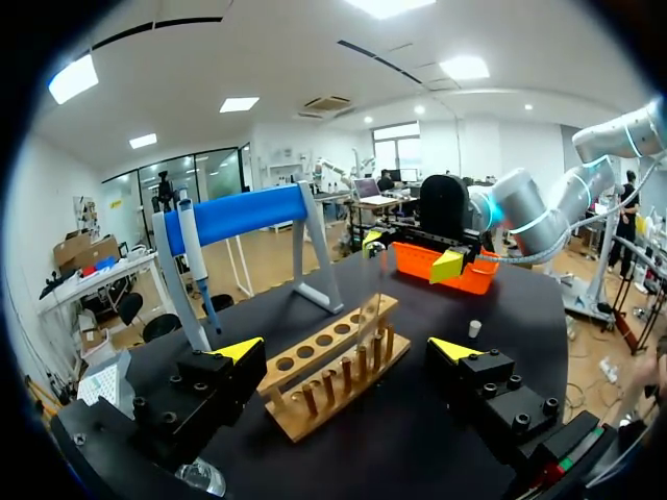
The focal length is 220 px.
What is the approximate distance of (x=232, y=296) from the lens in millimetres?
2144

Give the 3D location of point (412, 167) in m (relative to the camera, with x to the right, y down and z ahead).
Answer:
(1.808, -2.517, 5.374)

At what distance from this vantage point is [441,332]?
0.37 meters

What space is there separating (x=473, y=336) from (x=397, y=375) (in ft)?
0.55

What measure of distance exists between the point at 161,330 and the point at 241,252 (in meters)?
0.96

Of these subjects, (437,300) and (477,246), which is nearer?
(477,246)

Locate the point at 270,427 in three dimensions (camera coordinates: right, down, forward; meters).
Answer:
(-0.097, 0.217, 0.216)

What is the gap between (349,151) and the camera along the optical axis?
18.494 ft

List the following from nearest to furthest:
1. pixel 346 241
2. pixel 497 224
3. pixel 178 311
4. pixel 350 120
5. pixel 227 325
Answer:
pixel 178 311 → pixel 497 224 → pixel 227 325 → pixel 346 241 → pixel 350 120

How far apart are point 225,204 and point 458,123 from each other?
5.62 meters

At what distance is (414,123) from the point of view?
482.3 cm

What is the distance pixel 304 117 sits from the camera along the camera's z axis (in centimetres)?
403.5

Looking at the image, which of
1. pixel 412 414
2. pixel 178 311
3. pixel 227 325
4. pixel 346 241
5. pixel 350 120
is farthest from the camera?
pixel 350 120

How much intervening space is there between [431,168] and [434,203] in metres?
5.55

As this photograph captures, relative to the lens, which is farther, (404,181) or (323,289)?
(404,181)

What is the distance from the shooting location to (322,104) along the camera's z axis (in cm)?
353.2

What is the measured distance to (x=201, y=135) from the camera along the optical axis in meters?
3.73

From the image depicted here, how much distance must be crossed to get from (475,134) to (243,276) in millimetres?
5282

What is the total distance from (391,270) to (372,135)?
667.7 centimetres

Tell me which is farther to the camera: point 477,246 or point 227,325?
point 227,325

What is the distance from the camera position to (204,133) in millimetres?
3681

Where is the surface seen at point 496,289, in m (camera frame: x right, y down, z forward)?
(0.393, 0.073, 0.474)

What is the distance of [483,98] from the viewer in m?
2.52
